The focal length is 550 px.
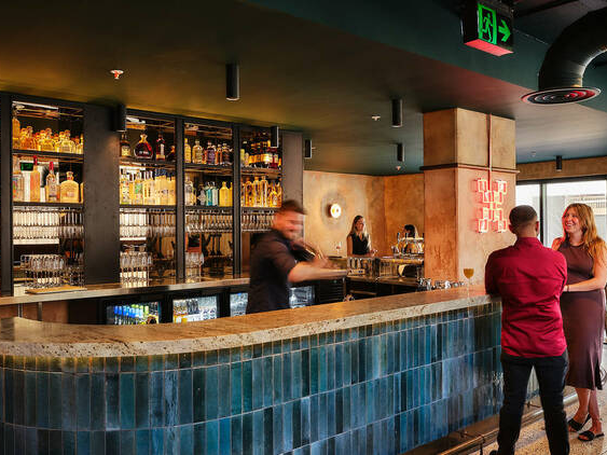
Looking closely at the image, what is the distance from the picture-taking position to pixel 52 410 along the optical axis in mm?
2319

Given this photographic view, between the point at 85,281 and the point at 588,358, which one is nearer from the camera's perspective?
the point at 588,358

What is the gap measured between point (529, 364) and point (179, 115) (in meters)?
4.40

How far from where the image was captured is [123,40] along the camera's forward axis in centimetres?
361

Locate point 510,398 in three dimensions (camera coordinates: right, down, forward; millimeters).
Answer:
(1257, 1041, 3393)

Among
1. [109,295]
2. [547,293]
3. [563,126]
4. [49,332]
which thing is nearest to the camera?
[49,332]

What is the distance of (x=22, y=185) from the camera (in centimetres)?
500

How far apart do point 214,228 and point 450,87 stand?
119 inches

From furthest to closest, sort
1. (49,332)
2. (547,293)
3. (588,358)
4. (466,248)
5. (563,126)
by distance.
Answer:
(563,126) → (466,248) → (588,358) → (547,293) → (49,332)

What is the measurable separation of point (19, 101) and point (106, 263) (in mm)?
1754

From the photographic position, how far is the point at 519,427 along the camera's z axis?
133 inches

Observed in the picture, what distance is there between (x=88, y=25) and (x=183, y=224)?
9.83ft

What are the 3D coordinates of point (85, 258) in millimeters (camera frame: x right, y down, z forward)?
(-2190, 309, 5384)

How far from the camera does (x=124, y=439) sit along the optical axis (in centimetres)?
233

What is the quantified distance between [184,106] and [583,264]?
3.92 m

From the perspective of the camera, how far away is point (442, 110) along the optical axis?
5.97m

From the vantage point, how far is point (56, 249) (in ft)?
22.4

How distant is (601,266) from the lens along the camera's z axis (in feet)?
12.8

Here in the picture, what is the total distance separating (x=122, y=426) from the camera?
7.63ft

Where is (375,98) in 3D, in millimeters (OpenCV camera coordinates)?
(708, -1270, 5422)

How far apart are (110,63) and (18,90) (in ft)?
4.25

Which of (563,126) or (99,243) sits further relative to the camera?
(563,126)

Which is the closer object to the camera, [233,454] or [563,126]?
[233,454]
